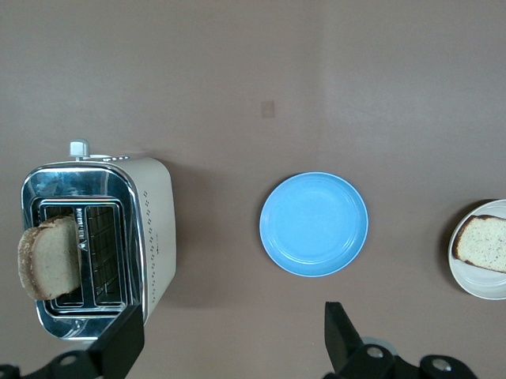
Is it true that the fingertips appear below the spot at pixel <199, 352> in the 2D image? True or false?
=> False
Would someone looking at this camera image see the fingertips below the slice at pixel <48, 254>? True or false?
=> True
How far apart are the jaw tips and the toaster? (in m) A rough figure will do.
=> 0.28 metres
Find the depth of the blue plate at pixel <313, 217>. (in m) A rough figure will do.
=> 0.58 metres
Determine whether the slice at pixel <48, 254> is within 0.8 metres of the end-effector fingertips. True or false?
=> True
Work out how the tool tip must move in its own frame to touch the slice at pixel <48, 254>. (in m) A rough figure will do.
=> 0.25 metres left / 0.03 metres down / 0.21 metres forward
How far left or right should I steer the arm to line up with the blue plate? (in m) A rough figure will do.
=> 0.12 metres right
